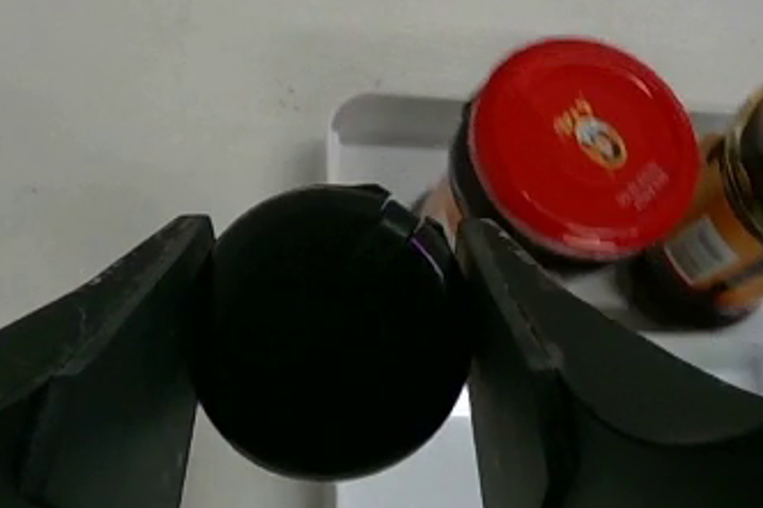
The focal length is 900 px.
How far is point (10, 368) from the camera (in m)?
0.085
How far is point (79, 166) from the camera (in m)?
0.366
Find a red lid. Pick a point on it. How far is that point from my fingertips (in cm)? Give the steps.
Where the fingertips would meet: pixel (333, 239), depth ~ 14.9 cm
Red lid: pixel (587, 159), depth ~ 24.7 cm
Ahead = object depth - fingertip depth = 24.7 - 14.9 = 9.8 cm
Right of the fingertips ~ 6.7 cm
Down from the fingertips ~ -1.1 cm
Straight-line distance = sqrt(ahead**2 + right**2 + down**2) = sqrt(9.8**2 + 6.7**2 + (-1.1)**2) = 11.9 cm
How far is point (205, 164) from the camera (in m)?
0.375
